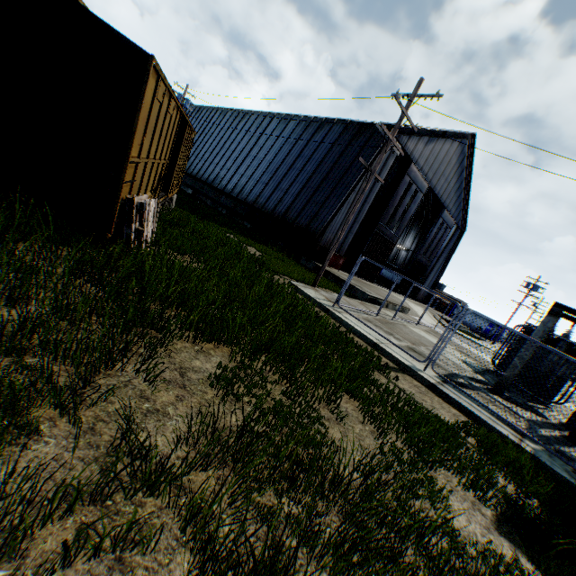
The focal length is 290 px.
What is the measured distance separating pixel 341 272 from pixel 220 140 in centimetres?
2338

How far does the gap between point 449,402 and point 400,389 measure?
2.29 metres

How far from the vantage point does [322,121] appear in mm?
24859

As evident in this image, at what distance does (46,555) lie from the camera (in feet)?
5.20

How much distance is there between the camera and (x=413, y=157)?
77.8ft

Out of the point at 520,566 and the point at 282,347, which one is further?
the point at 282,347

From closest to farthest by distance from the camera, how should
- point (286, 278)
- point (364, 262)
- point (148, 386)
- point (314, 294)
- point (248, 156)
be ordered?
point (148, 386)
point (314, 294)
point (286, 278)
point (364, 262)
point (248, 156)

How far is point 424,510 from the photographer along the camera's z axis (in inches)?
122

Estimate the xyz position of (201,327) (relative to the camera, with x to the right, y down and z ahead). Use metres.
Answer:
(-1.28, 0.58, 4.25)

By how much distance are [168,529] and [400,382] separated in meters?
6.19

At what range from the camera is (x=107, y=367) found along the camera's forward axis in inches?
118

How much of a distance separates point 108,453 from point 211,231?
11.5 meters

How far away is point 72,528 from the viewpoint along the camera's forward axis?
1.74 meters

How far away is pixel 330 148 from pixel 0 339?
24.3 meters

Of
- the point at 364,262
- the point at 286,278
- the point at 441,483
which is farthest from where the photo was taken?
the point at 364,262

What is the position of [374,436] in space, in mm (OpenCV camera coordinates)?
(1286, 2193, 4266)

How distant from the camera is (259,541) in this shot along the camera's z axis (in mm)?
2166

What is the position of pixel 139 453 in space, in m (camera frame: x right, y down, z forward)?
(-1.16, 1.29, 2.25)

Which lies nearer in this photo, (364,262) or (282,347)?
(282,347)

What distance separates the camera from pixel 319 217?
828 inches

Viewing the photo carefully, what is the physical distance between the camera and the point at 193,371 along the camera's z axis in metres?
3.69

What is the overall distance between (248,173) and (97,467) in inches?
1153
